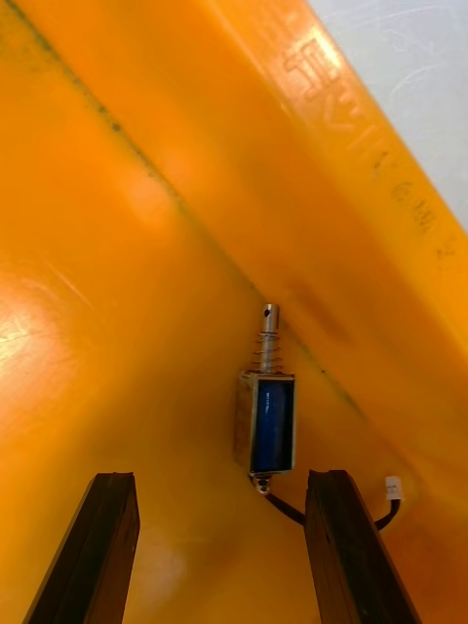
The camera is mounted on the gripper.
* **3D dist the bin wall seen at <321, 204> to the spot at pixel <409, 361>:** 44 millimetres
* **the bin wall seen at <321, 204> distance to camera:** 71 millimetres
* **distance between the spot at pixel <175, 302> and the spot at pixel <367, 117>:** 78 millimetres
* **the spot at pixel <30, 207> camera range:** 112 millimetres
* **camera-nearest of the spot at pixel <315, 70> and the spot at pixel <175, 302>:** The spot at pixel <315, 70>
